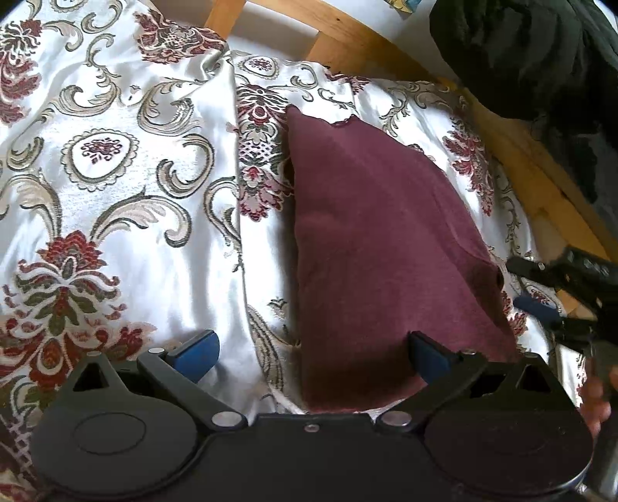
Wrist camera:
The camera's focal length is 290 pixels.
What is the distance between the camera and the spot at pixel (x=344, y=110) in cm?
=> 34
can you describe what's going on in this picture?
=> a folded maroon piece of cloth, maybe a shirt, is lying on a shiny white bedspread with red and grey floral patterns. a black gripper with blue pads is in front of it, and part of another black device with someone's fingertips shows at the right. behind the bed there's a wooden frame and a dark bulky item, maybe a jacket.
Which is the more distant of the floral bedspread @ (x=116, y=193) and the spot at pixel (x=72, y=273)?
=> floral bedspread @ (x=116, y=193)
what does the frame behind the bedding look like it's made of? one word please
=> wood
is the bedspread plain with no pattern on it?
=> no, it's patterned
